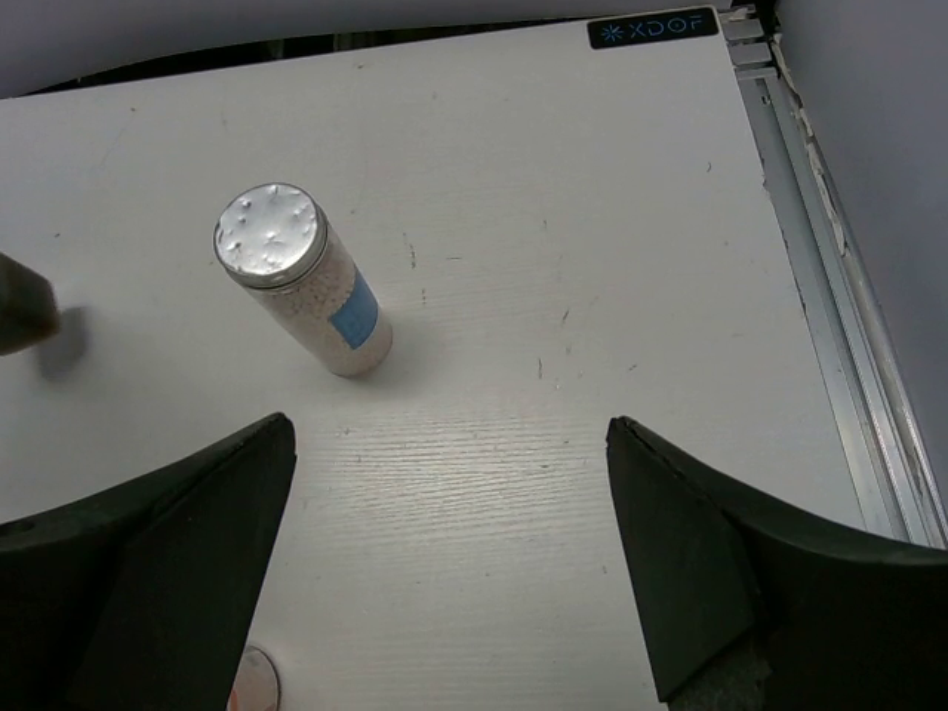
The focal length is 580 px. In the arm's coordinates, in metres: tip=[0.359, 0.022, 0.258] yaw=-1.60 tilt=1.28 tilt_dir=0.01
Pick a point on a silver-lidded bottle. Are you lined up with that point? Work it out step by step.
Silver-lidded bottle: pixel (277, 245)
Going straight down, the gripper lands at: (511, 534)
Offset right in the picture ≈ -0.106 m
Offset up in the picture ≈ 0.123 m
Picture right, in the arm's axes = (cos(yaw), sin(yaw)) = (cos(-1.60), sin(-1.60)) = (-0.029, -1.000)
Picture up, in the arm's axes = (-sin(yaw), cos(yaw)) = (1.000, -0.029)
Move = offset right * picture right + offset up * picture up = -0.106 * (-0.029, -1.000) + 0.123 * (1.000, -0.029) = (0.126, 0.102) m
Goal = tip + move = (0.359, 0.022) + (0.126, 0.102) = (0.485, 0.124) m
Distance to move = sqrt(0.126^2 + 0.102^2) = 0.162 m
Lined up (within 0.02 m)? 0.162 >= 0.02, so no
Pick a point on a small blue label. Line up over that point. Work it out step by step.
Small blue label: pixel (357, 317)
Going straight down, the gripper lands at: (511, 534)
Offset right in the picture ≈ -0.089 m
Offset up in the picture ≈ 0.121 m
Picture right, in the arm's axes = (cos(yaw), sin(yaw)) = (cos(-1.60), sin(-1.60)) = (-0.029, -1.000)
Picture up, in the arm's axes = (-sin(yaw), cos(yaw)) = (1.000, -0.029)
Move = offset right * picture right + offset up * picture up = -0.089 * (-0.029, -1.000) + 0.121 * (1.000, -0.029) = (0.124, 0.085) m
Goal = tip + move = (0.359, 0.022) + (0.124, 0.085) = (0.483, 0.107) m
Distance to move = sqrt(0.124^2 + 0.085^2) = 0.150 m
Lined up to begin with (within 0.02 m)? 0.150 >= 0.02, so no
